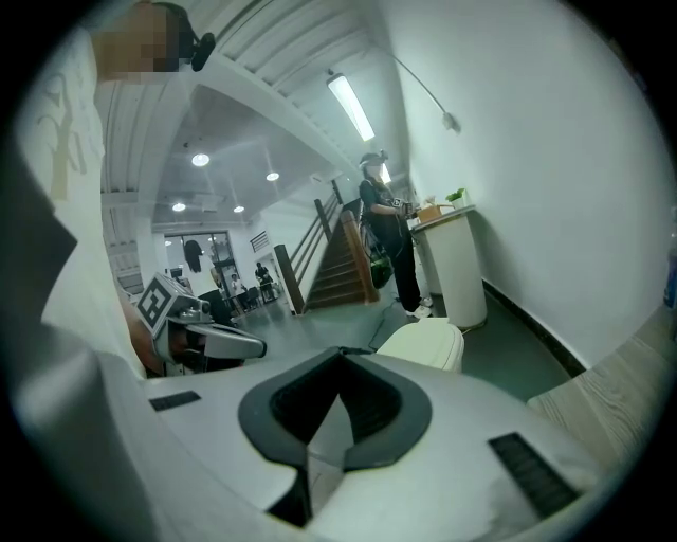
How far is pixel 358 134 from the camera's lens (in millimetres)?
2363

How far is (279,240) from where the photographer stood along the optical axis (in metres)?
3.01

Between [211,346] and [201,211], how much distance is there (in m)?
7.35

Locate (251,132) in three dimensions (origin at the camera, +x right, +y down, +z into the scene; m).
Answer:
(-2.400, -3.732, 3.253)

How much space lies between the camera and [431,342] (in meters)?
0.39

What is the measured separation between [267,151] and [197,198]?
3125 millimetres

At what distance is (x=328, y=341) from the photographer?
5.071ft

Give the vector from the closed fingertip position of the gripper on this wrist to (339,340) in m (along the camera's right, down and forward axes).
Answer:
(0.010, 0.654, 1.386)

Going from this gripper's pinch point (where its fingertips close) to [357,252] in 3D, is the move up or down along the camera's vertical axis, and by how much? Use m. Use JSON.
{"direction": "up", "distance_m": 0.276}

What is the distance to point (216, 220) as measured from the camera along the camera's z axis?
5.36 m

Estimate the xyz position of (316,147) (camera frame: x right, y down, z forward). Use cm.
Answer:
(-35.9, -198.8, 223.8)

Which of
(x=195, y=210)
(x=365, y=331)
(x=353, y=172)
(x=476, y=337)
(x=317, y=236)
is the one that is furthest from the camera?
(x=195, y=210)

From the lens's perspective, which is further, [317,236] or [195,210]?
[195,210]

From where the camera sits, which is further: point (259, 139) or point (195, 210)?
point (195, 210)

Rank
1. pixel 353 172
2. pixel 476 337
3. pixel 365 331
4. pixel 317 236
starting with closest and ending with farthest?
pixel 476 337, pixel 365 331, pixel 353 172, pixel 317 236

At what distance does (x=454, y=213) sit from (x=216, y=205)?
23.370ft

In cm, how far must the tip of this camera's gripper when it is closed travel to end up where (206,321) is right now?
22.3

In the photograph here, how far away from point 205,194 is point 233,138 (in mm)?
2379

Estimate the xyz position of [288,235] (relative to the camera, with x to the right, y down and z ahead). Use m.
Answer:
(-1.067, -0.702, 3.246)

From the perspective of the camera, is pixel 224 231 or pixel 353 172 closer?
pixel 353 172

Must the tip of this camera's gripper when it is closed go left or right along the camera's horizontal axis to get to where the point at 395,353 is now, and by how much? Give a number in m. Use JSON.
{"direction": "right", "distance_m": 0.167}

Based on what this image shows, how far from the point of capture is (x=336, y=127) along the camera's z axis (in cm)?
207.9

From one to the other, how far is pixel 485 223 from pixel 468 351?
3.029 ft

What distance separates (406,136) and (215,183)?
5803 mm

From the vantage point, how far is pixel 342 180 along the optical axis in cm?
558.2

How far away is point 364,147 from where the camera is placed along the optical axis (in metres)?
2.76

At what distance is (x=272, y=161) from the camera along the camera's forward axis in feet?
14.37
